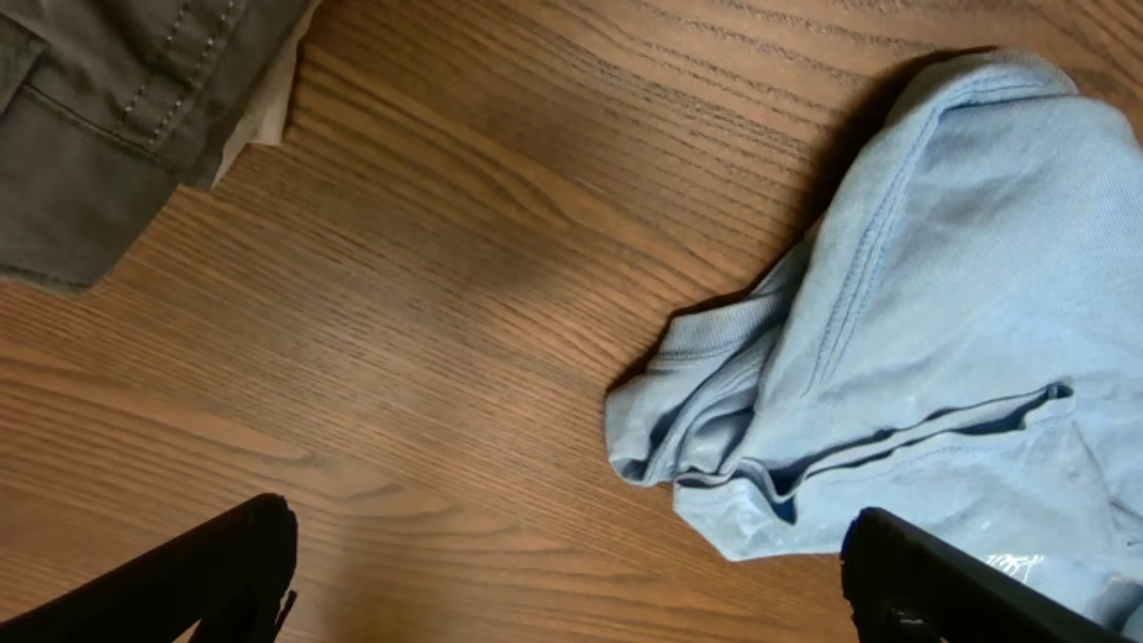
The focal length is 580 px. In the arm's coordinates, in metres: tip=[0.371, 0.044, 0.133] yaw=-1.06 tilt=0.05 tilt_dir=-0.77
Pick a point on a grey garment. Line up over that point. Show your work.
Grey garment: pixel (129, 72)
Spot straight below the gripper: (555, 256)
Error right in the picture ≈ -0.089 m
Error up in the picture ≈ 0.066 m
Picture right, in the arm's axes = (cos(yaw), sin(yaw)) = (cos(-1.06), sin(-1.06)) = (0.489, -0.872)
Picture up, in the arm's axes = (-sin(yaw), cos(yaw)) = (0.872, 0.489)
Move = error right * picture right + error up * picture up = -0.089 * (0.489, -0.872) + 0.066 * (0.872, 0.489) = (0.014, 0.110) m
New position = tip + move = (0.371, 0.044) + (0.014, 0.110) = (0.385, 0.154) m
Distance to move = sqrt(0.014^2 + 0.110^2) = 0.111 m
Lined up before moving (within 0.02 m)? 0.111 >= 0.02, so no
